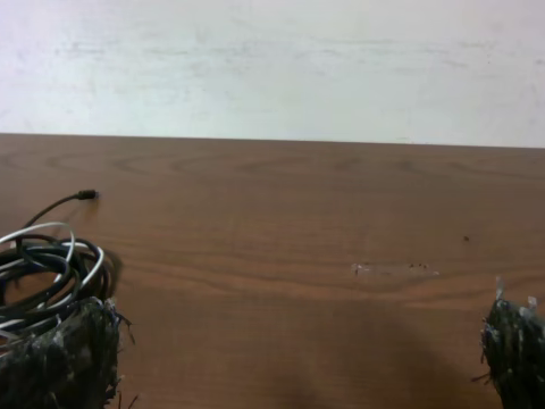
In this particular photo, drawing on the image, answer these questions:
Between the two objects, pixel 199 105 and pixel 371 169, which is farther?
pixel 199 105

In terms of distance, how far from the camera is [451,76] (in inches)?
20.05

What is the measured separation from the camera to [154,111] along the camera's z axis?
0.612 meters

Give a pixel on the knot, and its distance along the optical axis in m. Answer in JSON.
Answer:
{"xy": [18, 278], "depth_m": 0.354}

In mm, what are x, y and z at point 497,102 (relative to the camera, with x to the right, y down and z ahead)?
(329, -149, 517)

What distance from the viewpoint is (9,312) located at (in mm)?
282

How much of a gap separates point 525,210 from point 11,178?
2.204 ft

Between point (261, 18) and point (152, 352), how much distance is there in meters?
0.444

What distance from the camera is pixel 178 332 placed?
296 millimetres

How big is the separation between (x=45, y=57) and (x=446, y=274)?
653mm

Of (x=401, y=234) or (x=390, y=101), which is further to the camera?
(x=390, y=101)

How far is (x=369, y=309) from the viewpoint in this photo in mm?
305

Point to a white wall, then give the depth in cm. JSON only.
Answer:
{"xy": [296, 57], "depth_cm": 53.2}

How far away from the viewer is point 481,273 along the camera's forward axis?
334 mm

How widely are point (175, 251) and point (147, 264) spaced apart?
2.9 centimetres

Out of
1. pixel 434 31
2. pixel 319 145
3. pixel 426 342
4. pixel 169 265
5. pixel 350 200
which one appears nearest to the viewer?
pixel 426 342

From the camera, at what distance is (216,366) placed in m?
0.269

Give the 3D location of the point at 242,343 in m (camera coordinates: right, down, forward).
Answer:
(-0.023, 0.106, 0.284)

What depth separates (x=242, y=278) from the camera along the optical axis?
0.344 metres
